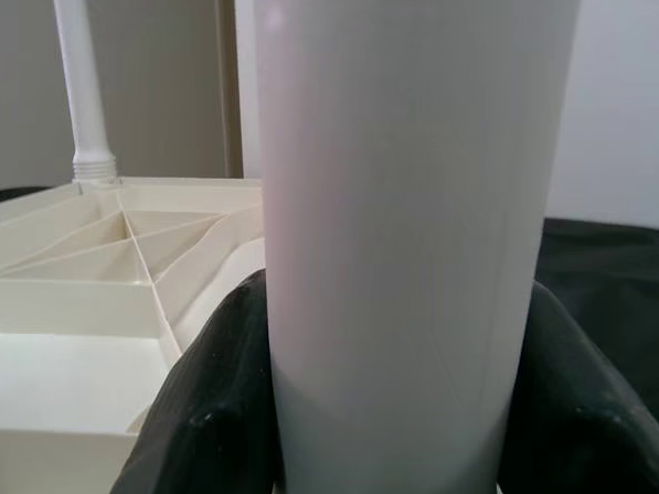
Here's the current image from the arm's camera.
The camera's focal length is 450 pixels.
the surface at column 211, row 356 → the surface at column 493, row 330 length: 0.037 m
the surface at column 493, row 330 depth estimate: 0.057 m
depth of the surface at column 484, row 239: 0.054 m
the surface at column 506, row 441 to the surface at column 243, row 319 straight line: 0.042 m
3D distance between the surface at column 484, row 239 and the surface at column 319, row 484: 0.042 m
